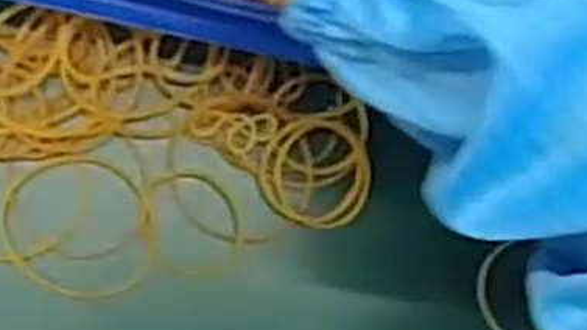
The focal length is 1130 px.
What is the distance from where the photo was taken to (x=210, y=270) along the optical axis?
0.352m

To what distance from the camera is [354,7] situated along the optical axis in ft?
0.863

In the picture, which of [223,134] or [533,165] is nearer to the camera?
[533,165]

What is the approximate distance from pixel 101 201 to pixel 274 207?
0.177 feet

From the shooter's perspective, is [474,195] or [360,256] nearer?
[474,195]

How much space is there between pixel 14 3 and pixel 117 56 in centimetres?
3.5

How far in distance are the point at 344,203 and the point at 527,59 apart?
12.7 cm

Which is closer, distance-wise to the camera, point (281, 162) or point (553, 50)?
point (553, 50)

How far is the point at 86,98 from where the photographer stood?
34.4 cm

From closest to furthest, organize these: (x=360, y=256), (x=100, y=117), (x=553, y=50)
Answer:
(x=553, y=50), (x=100, y=117), (x=360, y=256)

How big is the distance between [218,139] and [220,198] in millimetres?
19

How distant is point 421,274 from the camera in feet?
1.285

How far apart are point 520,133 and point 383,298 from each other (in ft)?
0.508

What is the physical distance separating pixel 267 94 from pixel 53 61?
0.219ft

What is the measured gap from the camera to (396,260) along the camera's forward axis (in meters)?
0.395

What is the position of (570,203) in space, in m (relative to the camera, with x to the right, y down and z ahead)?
(0.061, 0.008, 0.251)

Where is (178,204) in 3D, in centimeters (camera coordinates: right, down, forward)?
(-3.6, 1.2, 35.2)

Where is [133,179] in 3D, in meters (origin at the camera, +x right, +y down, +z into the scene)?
(-0.050, 0.005, 0.350)

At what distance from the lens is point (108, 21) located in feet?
1.135

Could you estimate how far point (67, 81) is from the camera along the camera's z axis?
34.3 centimetres

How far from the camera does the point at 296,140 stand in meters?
0.355

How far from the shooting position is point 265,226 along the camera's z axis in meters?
0.356

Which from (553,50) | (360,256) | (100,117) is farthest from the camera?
(360,256)
